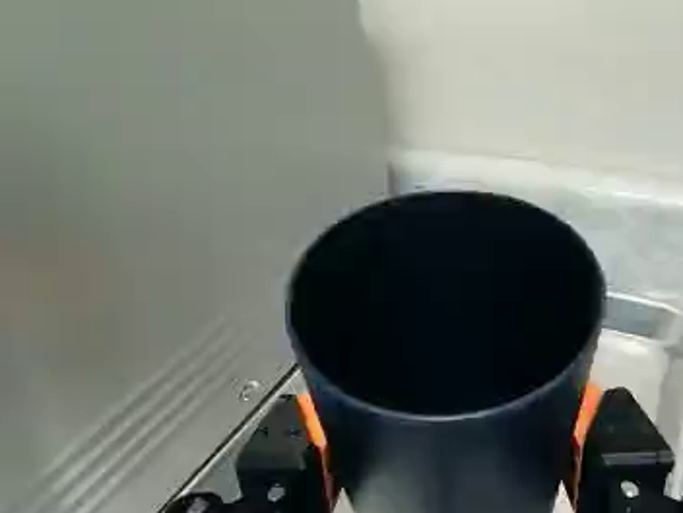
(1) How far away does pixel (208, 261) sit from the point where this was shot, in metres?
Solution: 0.253 m, roughly.
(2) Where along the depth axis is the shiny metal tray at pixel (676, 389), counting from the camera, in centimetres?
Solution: Roughly 24.3 cm.
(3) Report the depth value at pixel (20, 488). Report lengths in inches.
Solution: It's 8.1 in away.
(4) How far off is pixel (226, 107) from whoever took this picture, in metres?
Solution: Its depth is about 0.243 m.
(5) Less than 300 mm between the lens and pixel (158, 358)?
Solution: yes
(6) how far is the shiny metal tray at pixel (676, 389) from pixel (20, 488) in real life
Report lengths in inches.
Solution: Somewhere around 12.9 in.
